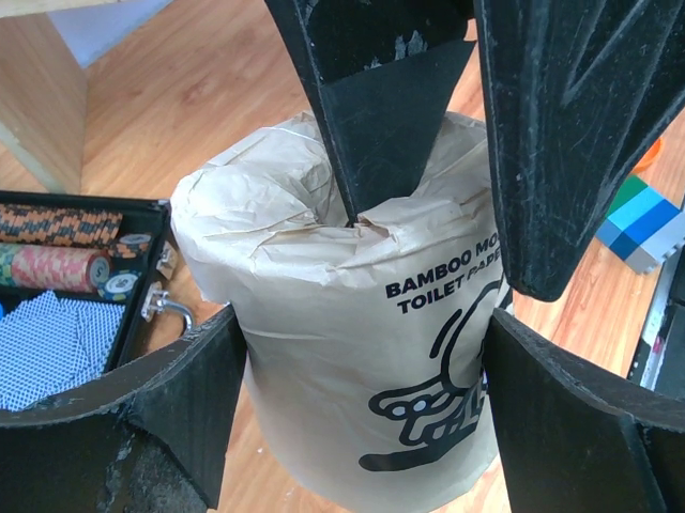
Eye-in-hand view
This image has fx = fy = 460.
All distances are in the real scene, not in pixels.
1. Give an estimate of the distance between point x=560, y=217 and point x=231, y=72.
58.7 cm
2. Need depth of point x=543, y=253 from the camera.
8.0 cm
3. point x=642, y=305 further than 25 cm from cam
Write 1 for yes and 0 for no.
1
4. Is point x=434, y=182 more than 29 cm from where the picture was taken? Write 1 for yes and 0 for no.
0
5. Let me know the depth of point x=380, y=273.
10.3 cm
